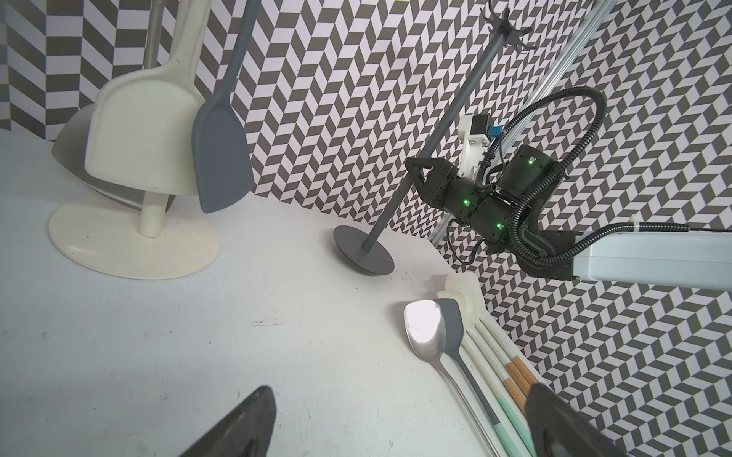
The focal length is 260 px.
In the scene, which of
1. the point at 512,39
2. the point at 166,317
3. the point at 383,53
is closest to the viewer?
the point at 166,317

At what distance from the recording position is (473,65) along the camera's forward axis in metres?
0.59

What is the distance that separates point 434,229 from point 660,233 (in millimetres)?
644

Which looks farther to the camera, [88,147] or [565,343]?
[565,343]

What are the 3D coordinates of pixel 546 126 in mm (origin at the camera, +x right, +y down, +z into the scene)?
(462, -319, 738)

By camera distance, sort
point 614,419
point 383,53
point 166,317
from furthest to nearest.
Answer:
point 614,419 > point 383,53 > point 166,317

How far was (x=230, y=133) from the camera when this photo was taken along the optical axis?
266 mm

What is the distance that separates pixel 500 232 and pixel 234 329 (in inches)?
14.05

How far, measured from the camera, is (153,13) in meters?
0.21

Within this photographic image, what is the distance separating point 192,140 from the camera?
22.3 cm

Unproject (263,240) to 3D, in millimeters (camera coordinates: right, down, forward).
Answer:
(-207, -4, 431)

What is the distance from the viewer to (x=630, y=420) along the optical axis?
54.7 centimetres

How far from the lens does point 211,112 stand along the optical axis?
23.5 cm

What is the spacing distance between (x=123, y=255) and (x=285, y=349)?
0.20m

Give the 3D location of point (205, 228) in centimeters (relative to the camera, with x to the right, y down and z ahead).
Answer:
(-26.6, -2.1, 37.5)

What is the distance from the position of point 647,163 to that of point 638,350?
39.1cm

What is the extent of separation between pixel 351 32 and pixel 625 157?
2.186ft

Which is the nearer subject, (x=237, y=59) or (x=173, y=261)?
(x=237, y=59)

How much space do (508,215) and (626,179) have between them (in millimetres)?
477

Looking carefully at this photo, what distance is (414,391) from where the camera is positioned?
0.37 m

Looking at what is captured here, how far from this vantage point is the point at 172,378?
227 mm

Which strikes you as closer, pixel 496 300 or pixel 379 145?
pixel 379 145

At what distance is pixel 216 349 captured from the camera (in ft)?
0.87
